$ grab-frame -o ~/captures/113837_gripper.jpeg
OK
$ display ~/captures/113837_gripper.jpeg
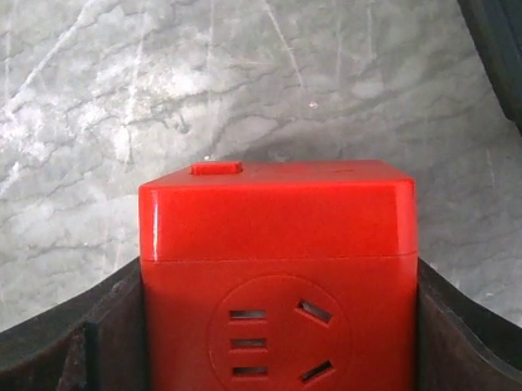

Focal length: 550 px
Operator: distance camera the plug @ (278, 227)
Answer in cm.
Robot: 11.2 centimeters
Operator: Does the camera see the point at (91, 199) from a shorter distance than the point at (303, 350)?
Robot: nope
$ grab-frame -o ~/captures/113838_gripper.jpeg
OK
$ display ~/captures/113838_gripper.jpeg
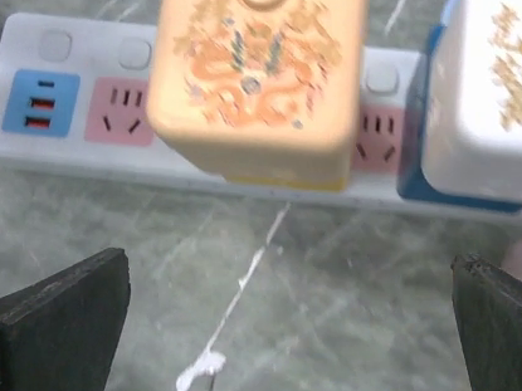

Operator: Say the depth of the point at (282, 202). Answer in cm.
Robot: 28.9 centimeters
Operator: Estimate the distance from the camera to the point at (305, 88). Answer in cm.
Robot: 14.2 centimeters
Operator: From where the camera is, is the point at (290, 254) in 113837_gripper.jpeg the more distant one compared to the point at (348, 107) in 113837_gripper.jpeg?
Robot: nope
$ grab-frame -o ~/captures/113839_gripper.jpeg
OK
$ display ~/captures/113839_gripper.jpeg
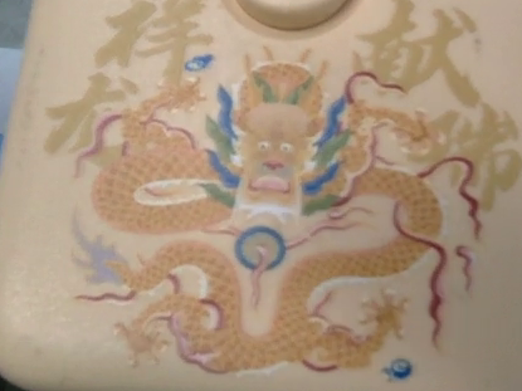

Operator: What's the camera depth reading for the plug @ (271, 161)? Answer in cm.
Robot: 6.1 centimeters
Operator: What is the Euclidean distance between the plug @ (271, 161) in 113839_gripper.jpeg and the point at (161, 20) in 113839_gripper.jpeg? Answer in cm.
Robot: 2.2 centimeters
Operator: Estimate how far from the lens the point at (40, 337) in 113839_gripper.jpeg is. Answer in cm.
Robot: 6.2 centimeters
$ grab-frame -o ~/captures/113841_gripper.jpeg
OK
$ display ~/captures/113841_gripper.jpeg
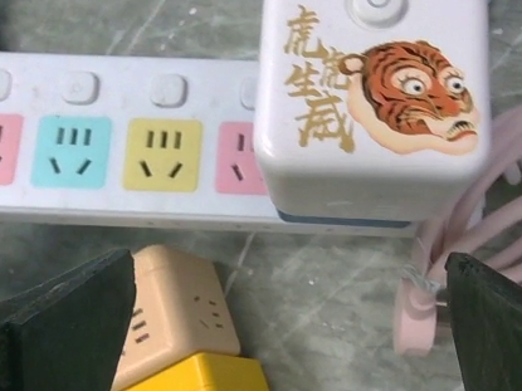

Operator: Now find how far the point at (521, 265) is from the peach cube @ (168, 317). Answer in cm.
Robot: 16.7 centimeters
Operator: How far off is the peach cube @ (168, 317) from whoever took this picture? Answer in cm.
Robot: 25.8 centimeters
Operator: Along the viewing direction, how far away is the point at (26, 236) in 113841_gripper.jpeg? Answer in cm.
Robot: 37.8 centimeters
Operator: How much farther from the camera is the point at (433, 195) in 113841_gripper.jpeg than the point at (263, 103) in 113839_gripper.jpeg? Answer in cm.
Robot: 7.3 centimeters
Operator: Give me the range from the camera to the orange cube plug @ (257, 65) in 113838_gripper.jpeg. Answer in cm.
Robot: 14.4 centimeters
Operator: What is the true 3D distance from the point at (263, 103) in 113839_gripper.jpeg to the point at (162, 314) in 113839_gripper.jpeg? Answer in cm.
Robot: 2.6 centimeters
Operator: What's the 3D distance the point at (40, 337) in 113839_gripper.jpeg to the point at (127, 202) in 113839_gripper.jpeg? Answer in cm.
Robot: 1.7 centimeters
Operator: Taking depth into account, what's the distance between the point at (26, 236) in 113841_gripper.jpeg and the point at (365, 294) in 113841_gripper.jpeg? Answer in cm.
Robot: 23.2 centimeters
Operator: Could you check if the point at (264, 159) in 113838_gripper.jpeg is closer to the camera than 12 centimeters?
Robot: nope
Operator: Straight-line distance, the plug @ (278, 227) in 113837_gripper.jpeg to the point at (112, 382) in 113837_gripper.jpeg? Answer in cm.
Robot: 4.2 centimeters
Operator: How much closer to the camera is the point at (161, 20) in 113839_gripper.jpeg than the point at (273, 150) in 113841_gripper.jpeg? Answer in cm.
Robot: 6.3 centimeters
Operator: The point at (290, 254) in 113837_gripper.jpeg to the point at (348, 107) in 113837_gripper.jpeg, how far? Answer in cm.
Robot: 7.7 centimeters
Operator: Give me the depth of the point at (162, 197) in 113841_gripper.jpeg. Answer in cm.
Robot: 24.6 centimeters
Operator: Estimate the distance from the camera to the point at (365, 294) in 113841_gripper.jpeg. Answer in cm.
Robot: 28.3 centimeters
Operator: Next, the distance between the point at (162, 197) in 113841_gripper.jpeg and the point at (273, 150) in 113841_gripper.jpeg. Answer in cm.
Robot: 12.7 centimeters
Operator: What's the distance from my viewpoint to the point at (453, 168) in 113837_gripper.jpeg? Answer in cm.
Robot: 17.4 centimeters
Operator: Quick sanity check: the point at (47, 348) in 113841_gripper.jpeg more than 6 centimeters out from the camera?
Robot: yep
